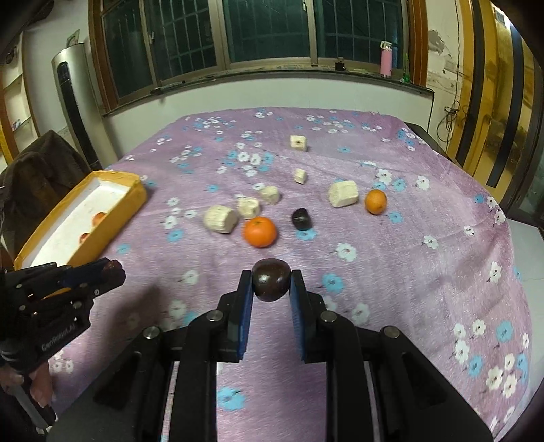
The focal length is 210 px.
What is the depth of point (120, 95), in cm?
131.3
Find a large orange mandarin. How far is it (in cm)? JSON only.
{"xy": [259, 231], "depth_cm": 20.9}
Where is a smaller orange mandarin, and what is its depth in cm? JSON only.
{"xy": [375, 201], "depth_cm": 22.7}
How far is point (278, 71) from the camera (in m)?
0.978
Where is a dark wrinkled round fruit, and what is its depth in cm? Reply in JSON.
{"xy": [302, 219], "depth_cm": 22.6}
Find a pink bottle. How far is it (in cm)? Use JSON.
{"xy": [386, 64], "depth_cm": 75.8}
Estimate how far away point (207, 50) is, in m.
1.075
